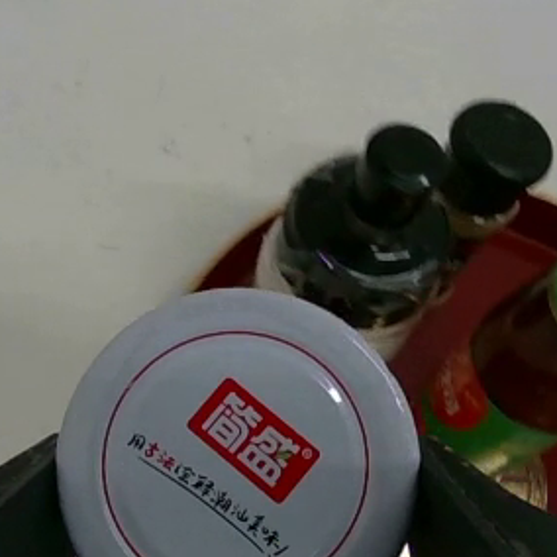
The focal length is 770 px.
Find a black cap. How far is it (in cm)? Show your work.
Pixel: (501, 146)
Endpoints: (493, 215), (506, 102)
Size in the image = sqrt((506 - 493)^2 + (215 - 102)^2) = 114 px
Physical size ≈ 4.3 cm
Distance = focal length * physical size / size in the image = 770 * 4.3 / 114 = 29.0 cm
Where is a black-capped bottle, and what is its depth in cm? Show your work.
Pixel: (355, 248)
Endpoints: (297, 185), (445, 266)
Size in the image = sqrt((445 - 297)^2 + (266 - 185)^2) = 169 px
Physical size ≈ 5.5 cm
Distance = focal length * physical size / size in the image = 770 * 5.5 / 169 = 25.1 cm
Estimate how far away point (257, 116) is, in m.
0.41
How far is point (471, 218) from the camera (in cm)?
30.1
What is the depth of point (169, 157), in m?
0.39
